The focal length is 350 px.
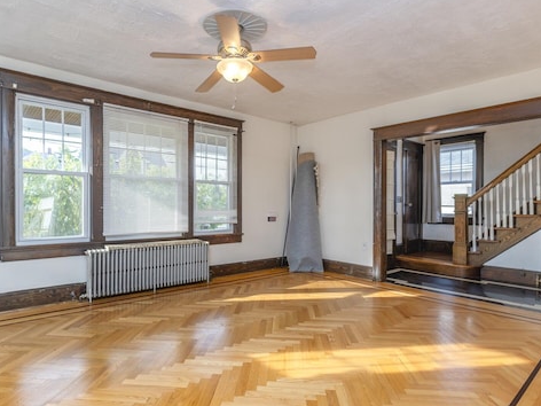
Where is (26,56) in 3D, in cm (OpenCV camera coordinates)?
(-248, -148, 344)

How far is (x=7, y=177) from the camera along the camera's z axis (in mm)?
3432

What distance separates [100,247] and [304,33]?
128 inches

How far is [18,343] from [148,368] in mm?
1240

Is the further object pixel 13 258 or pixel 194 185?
pixel 194 185

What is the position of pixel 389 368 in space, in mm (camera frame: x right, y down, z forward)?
(822, 1156, 2435)

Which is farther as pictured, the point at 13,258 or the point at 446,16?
the point at 13,258

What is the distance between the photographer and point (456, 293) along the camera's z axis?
184 inches

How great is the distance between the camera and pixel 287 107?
17.2ft

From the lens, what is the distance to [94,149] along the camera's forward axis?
4028 millimetres

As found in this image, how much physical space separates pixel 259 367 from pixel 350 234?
3610 millimetres

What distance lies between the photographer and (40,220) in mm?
3699

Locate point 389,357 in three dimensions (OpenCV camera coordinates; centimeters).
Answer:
(88, 116, 262)

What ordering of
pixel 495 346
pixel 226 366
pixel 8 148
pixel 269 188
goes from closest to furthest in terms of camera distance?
1. pixel 226 366
2. pixel 495 346
3. pixel 8 148
4. pixel 269 188

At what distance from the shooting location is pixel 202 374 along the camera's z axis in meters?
2.27

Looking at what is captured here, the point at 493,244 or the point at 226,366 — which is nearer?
the point at 226,366

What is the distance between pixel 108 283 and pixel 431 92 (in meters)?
4.70

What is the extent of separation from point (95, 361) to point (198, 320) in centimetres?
108

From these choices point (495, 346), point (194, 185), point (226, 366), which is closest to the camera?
point (226, 366)

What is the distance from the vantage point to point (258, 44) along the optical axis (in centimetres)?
316

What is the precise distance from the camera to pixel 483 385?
224cm

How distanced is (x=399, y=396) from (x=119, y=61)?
3.81 m

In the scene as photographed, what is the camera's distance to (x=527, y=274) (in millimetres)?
5358
